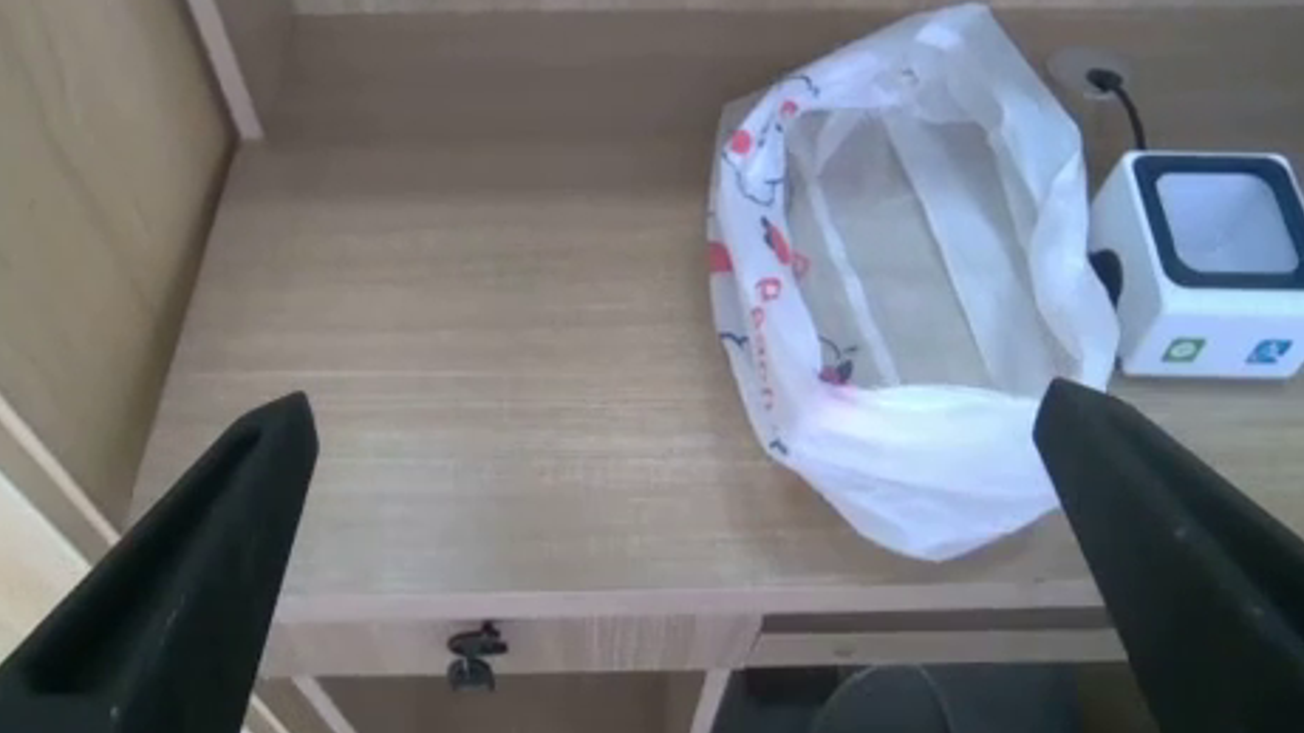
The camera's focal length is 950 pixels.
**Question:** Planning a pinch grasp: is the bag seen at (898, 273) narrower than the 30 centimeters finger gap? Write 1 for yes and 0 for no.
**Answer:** 1

